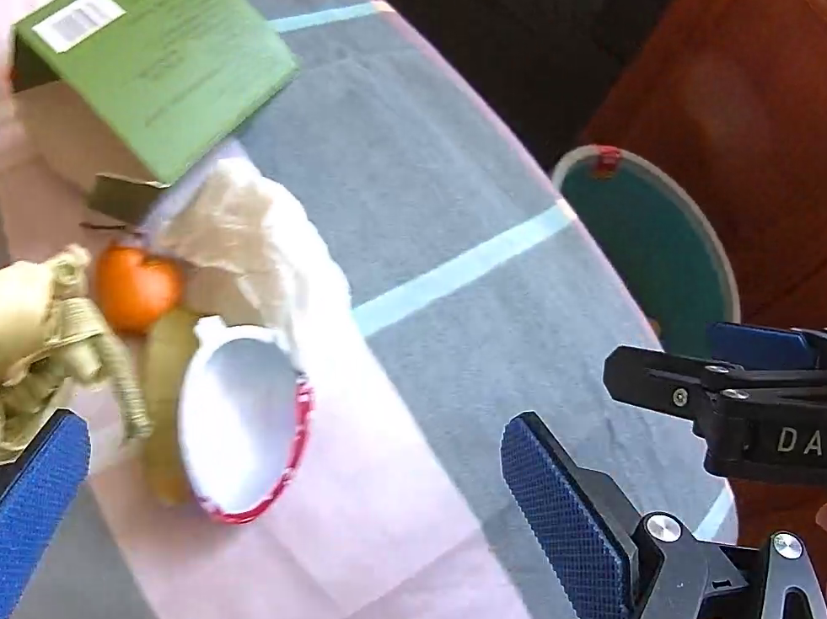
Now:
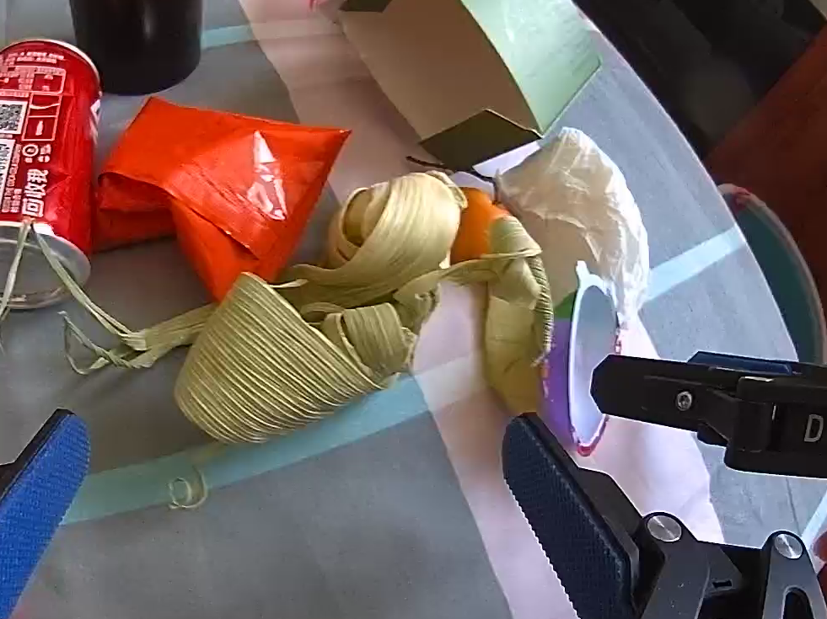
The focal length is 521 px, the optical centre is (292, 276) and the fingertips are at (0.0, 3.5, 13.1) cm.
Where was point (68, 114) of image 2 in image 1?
out of view
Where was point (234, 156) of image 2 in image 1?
out of view
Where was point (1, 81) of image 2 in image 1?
out of view
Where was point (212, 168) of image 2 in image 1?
out of view
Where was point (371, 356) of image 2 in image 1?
out of view
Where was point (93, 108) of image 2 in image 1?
out of view
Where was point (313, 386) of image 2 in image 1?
out of view
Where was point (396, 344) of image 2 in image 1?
out of view
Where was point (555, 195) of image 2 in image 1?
[211, 240]
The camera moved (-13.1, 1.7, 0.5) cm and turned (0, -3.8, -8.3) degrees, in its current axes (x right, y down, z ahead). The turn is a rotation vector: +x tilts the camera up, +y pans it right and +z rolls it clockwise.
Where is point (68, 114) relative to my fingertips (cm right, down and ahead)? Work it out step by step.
Same point in image 1: out of view, so can't triangulate
Depth ≈ 16.8 cm
Right of the camera ≈ -8.0 cm
Down from the camera ≈ -5.8 cm
From the fingertips = (right, down, depth) - fingertips = (-8.0, -5.8, 16.8) - (0.0, 3.5, 13.1) = (-8.0, -9.3, 3.7) cm
Would the fingertips close on that exact spot? no
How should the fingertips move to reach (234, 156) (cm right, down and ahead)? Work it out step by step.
Same point in image 1: out of view, so can't triangulate
Depth ≈ 17.7 cm
Right of the camera = (x - centre x) × depth / focal length = (234 - 292) × 17.7 / 521 = -2.0 cm
Down from the camera = (y - centre y) × depth / focal length = (156 - 276) × 17.7 / 521 = -4.1 cm
From the fingertips = (right, down, depth) - fingertips = (-2.0, -4.1, 17.7) - (0.0, 3.5, 13.1) = (-2.0, -7.6, 4.6) cm
Would the fingertips close on that exact spot? no
